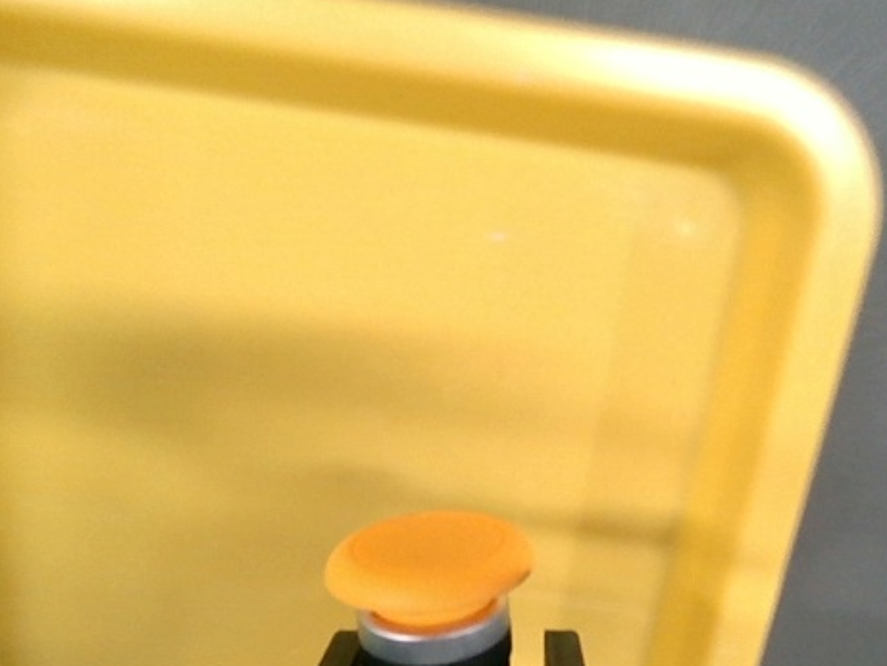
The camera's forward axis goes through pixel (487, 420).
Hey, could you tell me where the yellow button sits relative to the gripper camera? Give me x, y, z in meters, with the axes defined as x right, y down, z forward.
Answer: (-0.011, 0.028, 0.137)
